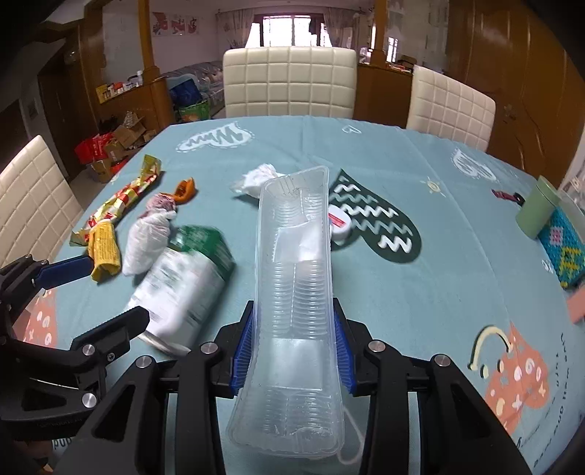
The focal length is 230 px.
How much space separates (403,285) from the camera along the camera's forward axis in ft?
0.647

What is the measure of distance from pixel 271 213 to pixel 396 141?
0.414m

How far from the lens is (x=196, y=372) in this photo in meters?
0.062

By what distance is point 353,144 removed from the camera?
1.262 ft

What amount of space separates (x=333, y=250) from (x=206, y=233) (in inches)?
4.84

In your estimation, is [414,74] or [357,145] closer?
[357,145]

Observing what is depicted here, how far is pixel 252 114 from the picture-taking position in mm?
596

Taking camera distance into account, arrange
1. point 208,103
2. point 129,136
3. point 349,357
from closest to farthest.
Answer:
point 349,357, point 129,136, point 208,103

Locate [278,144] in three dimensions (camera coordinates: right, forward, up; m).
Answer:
(-0.025, 0.379, 0.190)

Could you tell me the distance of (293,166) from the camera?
1.066 feet

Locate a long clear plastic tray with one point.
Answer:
(293,256)

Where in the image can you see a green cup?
[538, 212]

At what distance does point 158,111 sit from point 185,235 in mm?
2299

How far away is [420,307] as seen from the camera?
181 mm

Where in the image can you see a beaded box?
(565,249)

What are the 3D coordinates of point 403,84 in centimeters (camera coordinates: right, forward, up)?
(91.5, 132.3, 135.8)

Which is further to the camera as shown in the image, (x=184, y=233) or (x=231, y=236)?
(x=231, y=236)

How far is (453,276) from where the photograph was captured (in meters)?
0.202

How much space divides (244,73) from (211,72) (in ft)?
14.643

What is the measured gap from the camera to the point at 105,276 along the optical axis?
0.197 m
